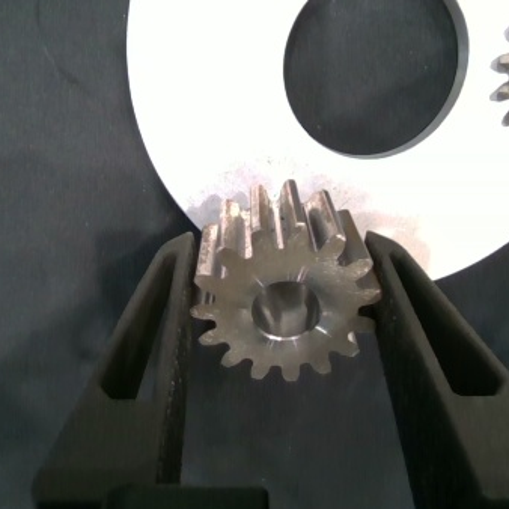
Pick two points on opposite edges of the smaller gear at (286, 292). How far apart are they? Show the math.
Actual size ≈ 4.5 cm
Edges: (281, 369), (294, 183)
Size in pixels = √((294 - 281)² + (369 - 183)²) = 186 px
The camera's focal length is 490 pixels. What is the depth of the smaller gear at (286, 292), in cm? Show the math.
Distance = focal length × actual size / size in pixels = 490 × 4.5 / 186 = 11.9 cm
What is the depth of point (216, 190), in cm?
15.1
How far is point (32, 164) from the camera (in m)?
0.156
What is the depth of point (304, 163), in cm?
14.7
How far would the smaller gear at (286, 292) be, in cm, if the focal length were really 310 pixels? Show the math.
Distance = focal length × actual size / size in pixels = 310 × 4.5 / 186 = 7.5 cm
